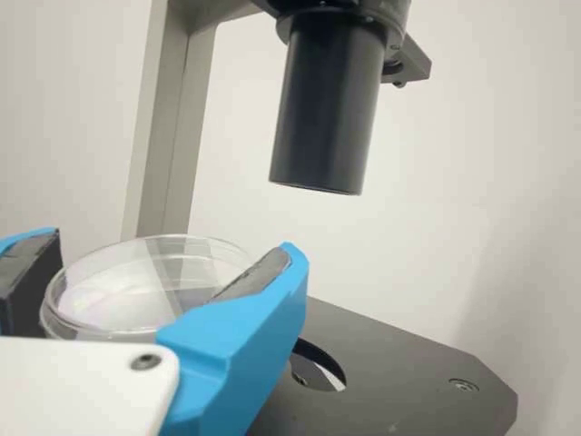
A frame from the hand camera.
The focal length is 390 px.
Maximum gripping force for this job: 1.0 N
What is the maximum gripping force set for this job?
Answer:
1.0 N
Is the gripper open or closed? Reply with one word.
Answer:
open
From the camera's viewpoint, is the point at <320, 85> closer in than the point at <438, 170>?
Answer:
Yep.
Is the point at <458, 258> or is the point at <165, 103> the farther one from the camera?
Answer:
I'd go with the point at <458, 258>.
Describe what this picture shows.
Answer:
A gripper with blue fingers and dark pads holds a clear round dish near a piece of lab equipment with a black cylinder above a dark flat stage.
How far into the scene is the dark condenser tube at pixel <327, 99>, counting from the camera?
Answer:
Depth: 0.163 m.
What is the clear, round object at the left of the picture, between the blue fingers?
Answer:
a petri dish
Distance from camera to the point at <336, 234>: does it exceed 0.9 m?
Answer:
Nope.
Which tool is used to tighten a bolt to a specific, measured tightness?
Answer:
a torque wrench
